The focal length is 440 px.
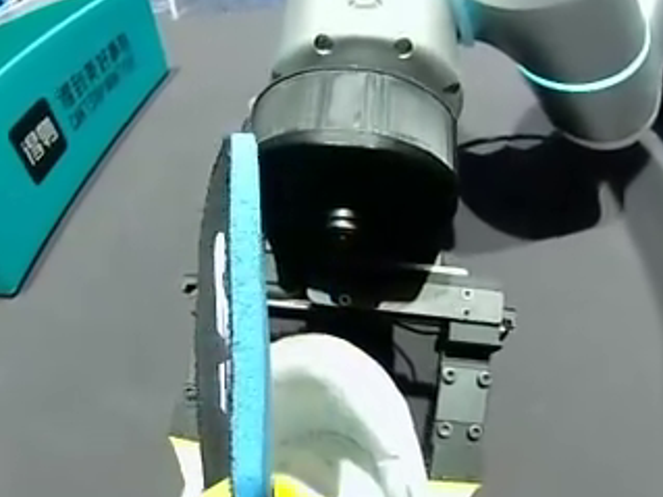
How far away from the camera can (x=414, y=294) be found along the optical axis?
160mm

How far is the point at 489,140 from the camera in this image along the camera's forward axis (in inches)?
14.95

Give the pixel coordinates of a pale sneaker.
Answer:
[343,427]

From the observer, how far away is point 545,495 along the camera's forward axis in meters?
0.179

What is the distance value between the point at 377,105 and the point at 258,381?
0.076 meters

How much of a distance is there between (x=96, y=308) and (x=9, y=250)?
9.2cm

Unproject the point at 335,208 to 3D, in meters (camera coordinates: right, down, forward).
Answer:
(0.001, -0.012, 0.128)

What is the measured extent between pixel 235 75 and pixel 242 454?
485 mm

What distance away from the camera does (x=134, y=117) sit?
0.436 m

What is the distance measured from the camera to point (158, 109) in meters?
0.445

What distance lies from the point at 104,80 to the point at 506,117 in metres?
0.397

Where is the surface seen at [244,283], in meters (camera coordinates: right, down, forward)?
(-0.018, 0.007, 0.088)

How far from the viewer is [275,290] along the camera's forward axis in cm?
17.0

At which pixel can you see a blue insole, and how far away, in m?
[246,325], 0.086 m

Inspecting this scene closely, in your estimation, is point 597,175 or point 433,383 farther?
point 597,175

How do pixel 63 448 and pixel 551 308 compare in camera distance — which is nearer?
pixel 63 448

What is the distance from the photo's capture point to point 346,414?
0.111 meters

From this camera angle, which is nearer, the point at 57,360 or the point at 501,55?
the point at 57,360

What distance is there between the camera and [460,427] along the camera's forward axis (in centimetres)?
14.8
